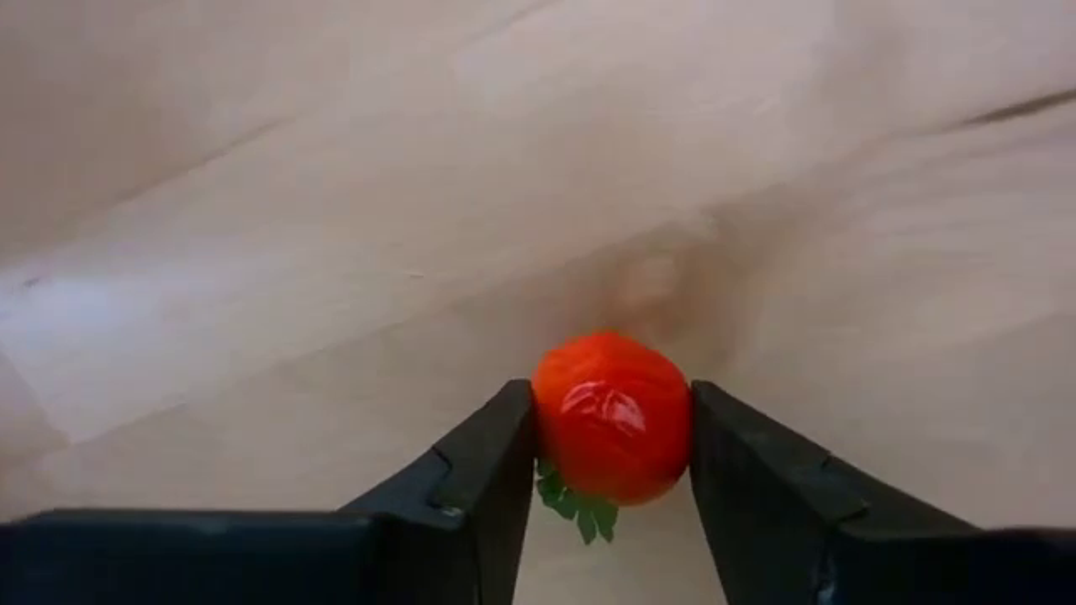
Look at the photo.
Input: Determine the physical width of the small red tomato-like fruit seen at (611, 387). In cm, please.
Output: 2.7cm
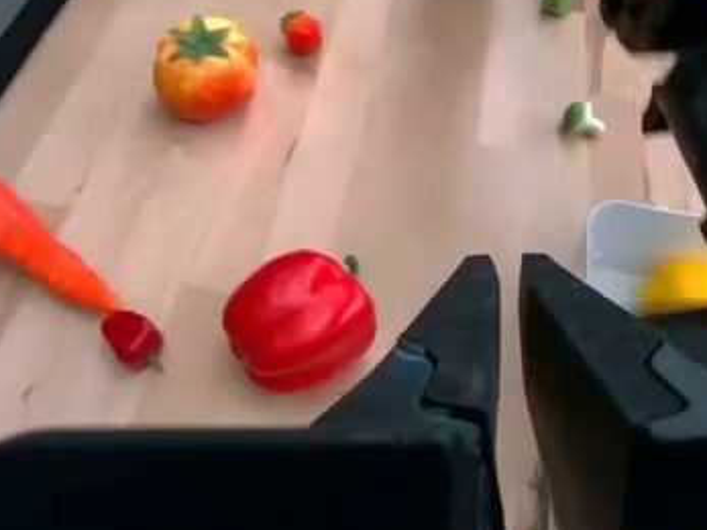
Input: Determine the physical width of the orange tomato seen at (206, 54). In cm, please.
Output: 7.3cm
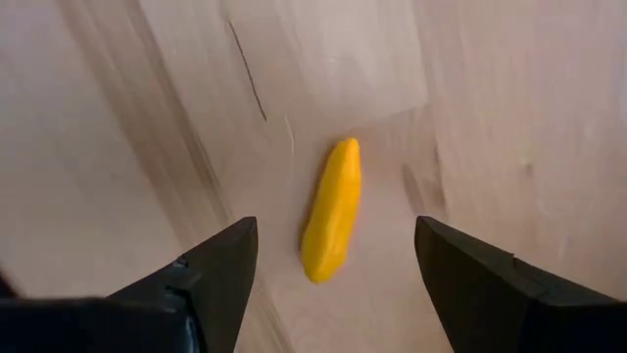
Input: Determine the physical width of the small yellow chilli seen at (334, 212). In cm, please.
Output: 1.8cm
